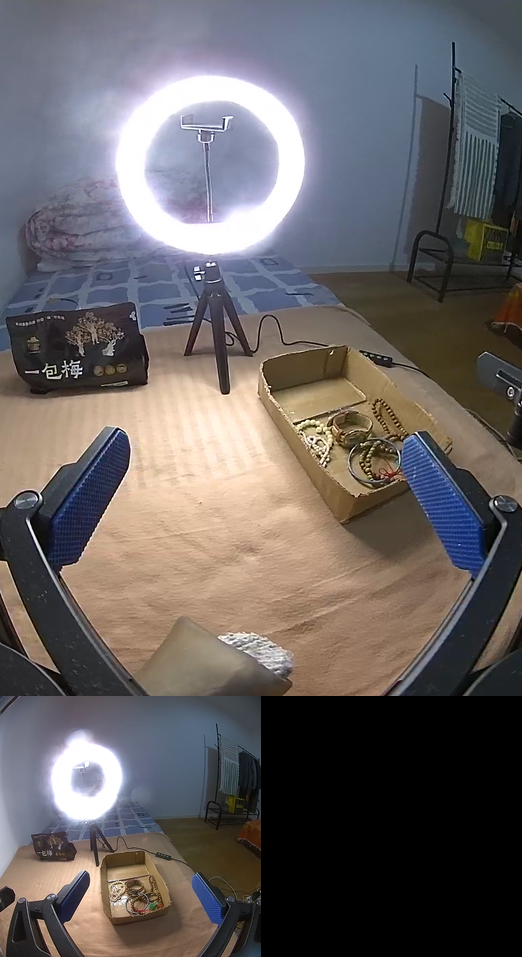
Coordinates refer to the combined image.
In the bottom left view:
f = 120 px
the green pendant near (152, 905) z-depth (meters) = 0.292
depth reading for the spot at (171, 882) (meters) = 0.389
depth at the open cardboard box near (105, 889) (meters) = 0.340
the spot at (198, 792) camera distance (meters) = 1.827
